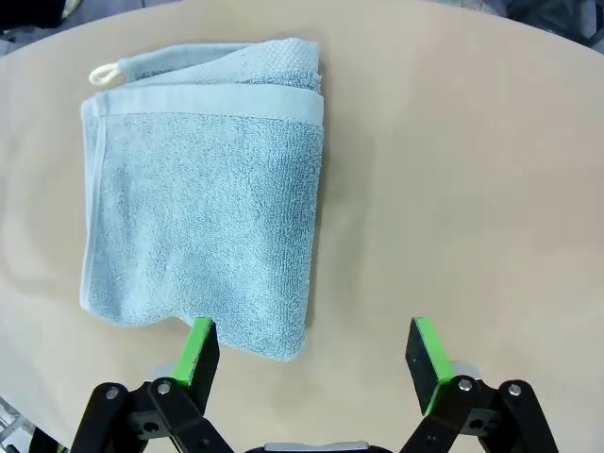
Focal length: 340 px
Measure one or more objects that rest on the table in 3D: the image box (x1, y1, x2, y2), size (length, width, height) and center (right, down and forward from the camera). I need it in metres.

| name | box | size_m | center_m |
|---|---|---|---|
| light blue towel | [80, 39, 324, 361] | [0.201, 0.192, 0.027] | [-0.085, -0.020, 0.218] |

